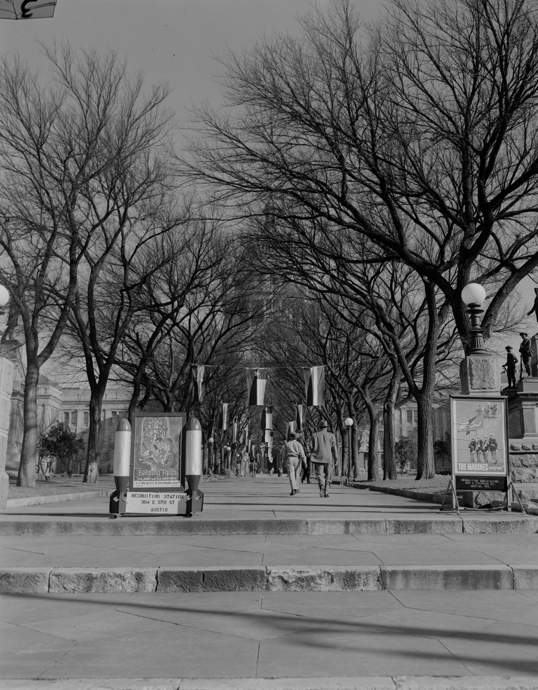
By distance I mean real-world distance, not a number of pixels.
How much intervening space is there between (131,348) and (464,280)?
18.3m

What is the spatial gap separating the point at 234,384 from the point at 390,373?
1430 cm

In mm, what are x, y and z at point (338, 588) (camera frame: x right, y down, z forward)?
(617, 2152, 5512)

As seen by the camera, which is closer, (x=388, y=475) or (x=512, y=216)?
(x=512, y=216)

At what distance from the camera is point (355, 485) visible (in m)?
26.4

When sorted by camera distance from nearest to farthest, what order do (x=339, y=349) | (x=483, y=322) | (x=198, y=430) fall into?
(x=198, y=430) < (x=483, y=322) < (x=339, y=349)

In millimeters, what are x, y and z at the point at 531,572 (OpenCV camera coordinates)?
(2345, 2030, 5566)

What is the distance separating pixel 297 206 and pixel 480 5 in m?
6.82

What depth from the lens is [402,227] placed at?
17.6 metres

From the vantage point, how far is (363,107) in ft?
49.8

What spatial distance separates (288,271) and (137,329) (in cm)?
1259

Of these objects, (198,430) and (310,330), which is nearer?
(198,430)

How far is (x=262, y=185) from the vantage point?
16281mm

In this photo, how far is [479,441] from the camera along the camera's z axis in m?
9.41

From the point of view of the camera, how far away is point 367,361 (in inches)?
1355

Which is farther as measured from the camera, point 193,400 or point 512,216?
point 193,400

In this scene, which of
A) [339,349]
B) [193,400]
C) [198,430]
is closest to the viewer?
[198,430]

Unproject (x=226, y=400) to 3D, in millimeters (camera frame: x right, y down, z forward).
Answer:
(-3450, 4440, 50188)

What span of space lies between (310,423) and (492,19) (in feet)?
128

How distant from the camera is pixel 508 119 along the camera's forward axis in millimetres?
13469

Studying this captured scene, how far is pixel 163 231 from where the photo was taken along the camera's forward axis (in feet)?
73.3

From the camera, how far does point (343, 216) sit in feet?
67.3

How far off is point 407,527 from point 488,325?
911cm
